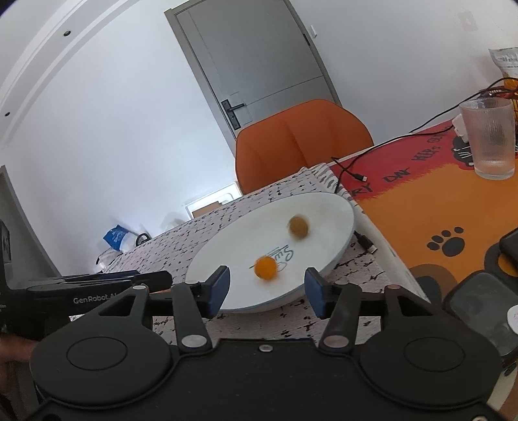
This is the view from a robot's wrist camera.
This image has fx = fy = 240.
Where the small orange @ (265, 268) currently is, that's where the white plate @ (261, 233) should go; what's the move in the camera's left/right, up/down and forward/back directions? [cm]
Right 0.5 centimetres, then down 3.0 centimetres, then back 8.8 centimetres
With the gripper fingers opening to 1 centimetre, is the small orange @ (265, 268) too wide to fit between them? Yes or no?
Yes
